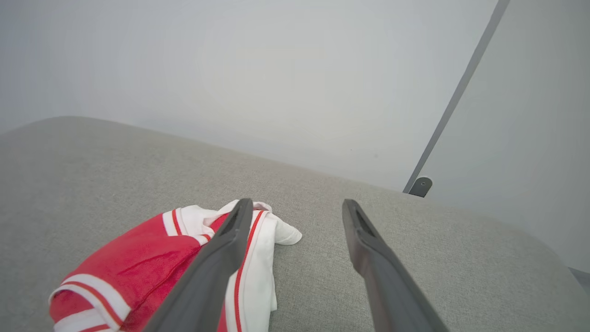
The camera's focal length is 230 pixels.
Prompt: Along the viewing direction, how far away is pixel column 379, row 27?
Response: approximately 43.2 centimetres

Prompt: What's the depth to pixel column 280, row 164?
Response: approximately 43.2 centimetres

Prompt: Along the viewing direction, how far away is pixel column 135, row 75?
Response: approximately 60.3 centimetres

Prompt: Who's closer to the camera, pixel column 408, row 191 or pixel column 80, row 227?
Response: pixel column 80, row 227

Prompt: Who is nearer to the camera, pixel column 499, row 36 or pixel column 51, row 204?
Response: pixel column 51, row 204

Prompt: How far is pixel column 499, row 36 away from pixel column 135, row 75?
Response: approximately 83.8 centimetres

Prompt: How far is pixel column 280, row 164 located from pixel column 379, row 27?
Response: approximately 32.8 centimetres

